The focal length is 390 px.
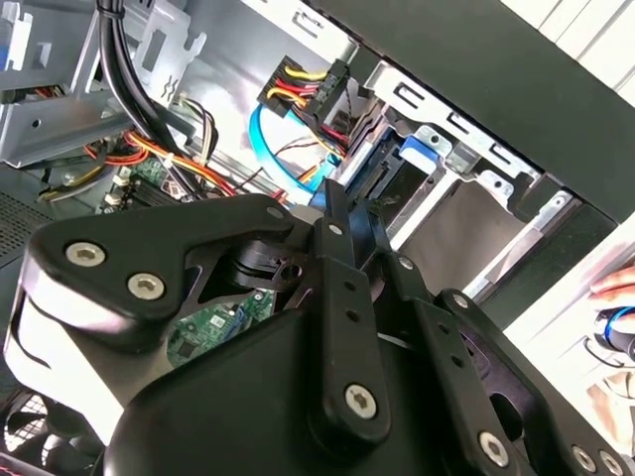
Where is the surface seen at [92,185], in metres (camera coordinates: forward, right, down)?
(0.357, -0.205, -0.046)

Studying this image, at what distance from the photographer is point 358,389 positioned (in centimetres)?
6.5

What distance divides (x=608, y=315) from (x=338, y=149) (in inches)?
12.28

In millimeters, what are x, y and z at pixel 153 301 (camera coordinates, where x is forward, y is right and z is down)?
(67, -28, 11)

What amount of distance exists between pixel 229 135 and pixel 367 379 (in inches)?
11.94

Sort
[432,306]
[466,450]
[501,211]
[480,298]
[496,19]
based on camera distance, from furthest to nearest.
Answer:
[501,211] → [480,298] → [496,19] → [432,306] → [466,450]

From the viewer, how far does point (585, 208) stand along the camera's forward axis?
6.36 inches

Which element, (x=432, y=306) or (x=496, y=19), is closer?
(x=432, y=306)

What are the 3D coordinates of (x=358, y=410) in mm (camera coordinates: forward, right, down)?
(62, 7, 28)

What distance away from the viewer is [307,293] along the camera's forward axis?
0.095m

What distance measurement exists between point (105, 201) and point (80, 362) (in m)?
0.331

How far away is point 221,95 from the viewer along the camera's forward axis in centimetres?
32.3

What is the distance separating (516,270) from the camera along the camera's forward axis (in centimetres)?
17.6

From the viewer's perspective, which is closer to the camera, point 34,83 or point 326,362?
point 326,362

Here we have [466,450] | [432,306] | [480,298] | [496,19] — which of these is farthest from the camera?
[480,298]

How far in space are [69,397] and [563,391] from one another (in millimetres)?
492

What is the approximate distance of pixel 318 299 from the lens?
8.5 centimetres

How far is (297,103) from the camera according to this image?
17.3 centimetres

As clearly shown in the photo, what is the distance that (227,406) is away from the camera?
6.0 centimetres

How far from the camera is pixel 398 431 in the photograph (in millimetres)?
69

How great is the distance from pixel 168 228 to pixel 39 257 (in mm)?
25

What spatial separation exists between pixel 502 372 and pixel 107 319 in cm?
9.0
